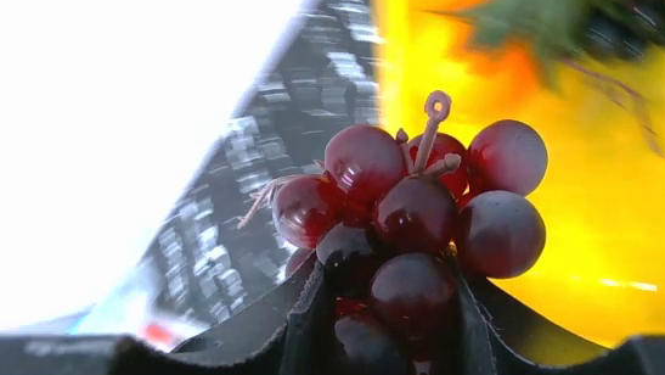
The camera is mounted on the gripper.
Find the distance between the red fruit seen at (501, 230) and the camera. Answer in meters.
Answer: About 0.11 m.
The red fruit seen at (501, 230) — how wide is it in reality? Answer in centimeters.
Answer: About 2 cm.
